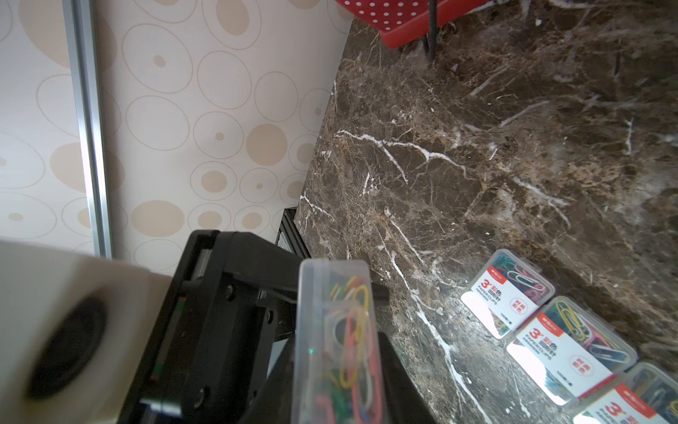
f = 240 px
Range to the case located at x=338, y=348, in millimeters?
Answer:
The camera is 69mm from the case located at x=338, y=348.
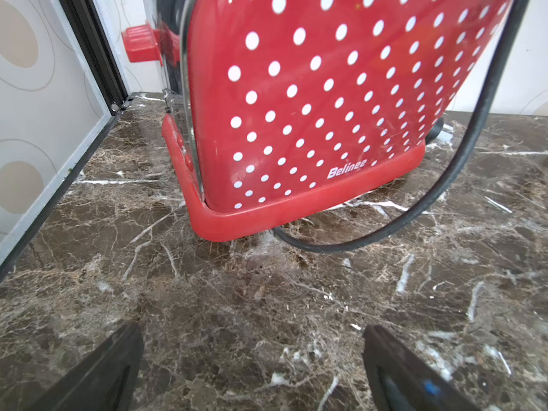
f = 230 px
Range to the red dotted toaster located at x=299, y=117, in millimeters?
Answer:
The camera is 144mm from the red dotted toaster located at x=299, y=117.
